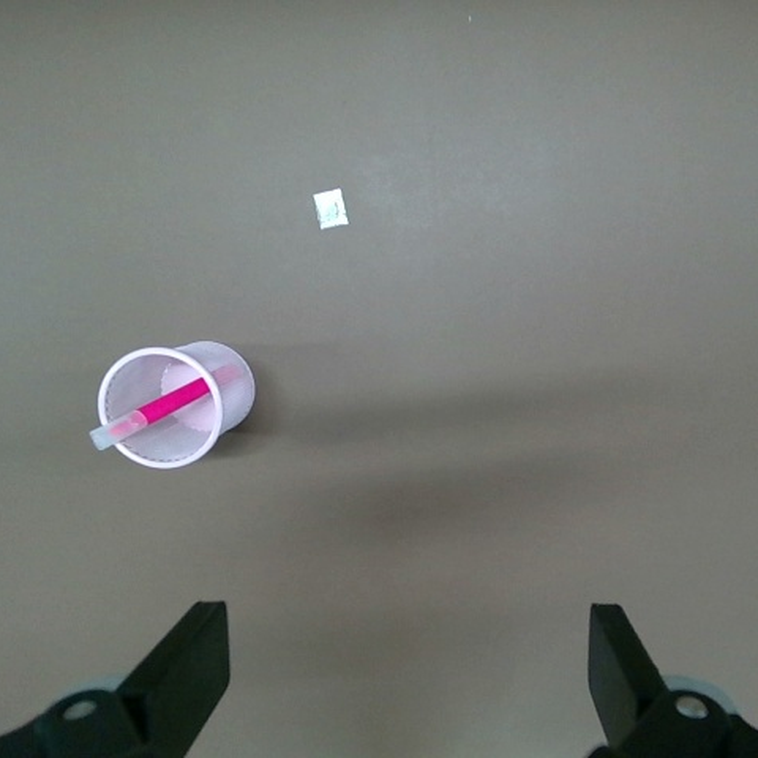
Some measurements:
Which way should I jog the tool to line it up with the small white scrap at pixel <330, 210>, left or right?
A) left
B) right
A
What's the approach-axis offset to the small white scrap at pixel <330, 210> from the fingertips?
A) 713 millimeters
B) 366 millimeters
B
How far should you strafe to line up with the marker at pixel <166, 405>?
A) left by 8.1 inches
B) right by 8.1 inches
A
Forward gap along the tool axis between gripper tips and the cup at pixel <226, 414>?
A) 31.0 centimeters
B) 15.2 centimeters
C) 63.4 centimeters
A
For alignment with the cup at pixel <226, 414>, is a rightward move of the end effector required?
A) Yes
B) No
B
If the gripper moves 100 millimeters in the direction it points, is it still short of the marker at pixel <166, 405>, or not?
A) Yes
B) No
A
